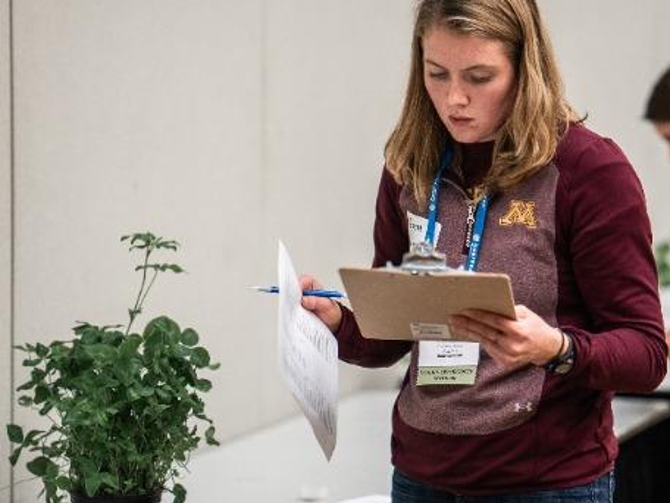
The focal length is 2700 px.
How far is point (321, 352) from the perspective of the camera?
3760 mm

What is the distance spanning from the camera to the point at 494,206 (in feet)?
11.7

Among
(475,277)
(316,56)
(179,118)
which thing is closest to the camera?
(475,277)

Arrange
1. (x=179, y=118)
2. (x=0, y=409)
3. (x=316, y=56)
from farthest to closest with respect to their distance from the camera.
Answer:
(x=316, y=56) → (x=179, y=118) → (x=0, y=409)

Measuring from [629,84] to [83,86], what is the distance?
7.11m

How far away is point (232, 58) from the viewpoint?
21.0ft

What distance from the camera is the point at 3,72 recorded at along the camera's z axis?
4714 mm

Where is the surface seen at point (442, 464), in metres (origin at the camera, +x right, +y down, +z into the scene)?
(0.14, 0.28, 3.55)

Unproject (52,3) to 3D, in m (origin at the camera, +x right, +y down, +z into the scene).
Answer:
(-0.52, -0.46, 4.98)

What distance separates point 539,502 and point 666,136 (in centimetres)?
381

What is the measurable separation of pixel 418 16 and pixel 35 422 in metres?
1.61

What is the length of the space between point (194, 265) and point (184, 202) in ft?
0.63

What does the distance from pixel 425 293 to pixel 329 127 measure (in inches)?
172

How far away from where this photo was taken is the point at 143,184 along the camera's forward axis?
222 inches

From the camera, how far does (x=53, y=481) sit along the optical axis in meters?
3.84

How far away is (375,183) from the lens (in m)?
8.22

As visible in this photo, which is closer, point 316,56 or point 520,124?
point 520,124

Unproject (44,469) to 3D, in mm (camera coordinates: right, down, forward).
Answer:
(-416, 313, 3879)

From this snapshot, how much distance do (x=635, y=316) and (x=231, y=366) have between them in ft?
10.4

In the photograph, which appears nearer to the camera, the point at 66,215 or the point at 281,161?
the point at 66,215

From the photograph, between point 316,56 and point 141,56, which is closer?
point 141,56

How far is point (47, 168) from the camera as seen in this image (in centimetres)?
498

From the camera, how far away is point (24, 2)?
4811mm
